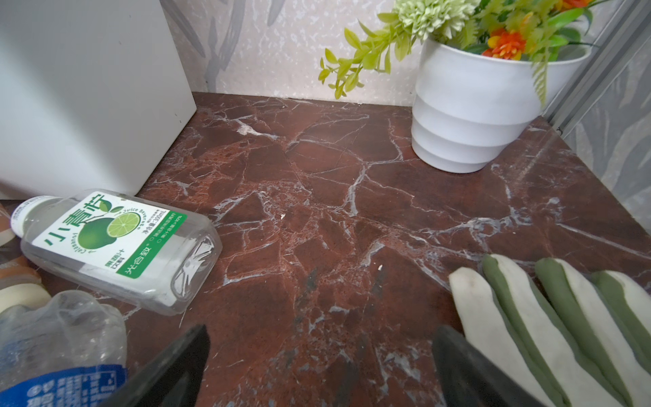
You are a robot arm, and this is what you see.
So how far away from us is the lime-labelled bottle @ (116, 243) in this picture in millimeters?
approx. 164 millimetres
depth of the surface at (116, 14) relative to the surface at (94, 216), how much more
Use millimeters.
approx. 35 millimetres
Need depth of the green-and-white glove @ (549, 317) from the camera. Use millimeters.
approx. 156 millimetres
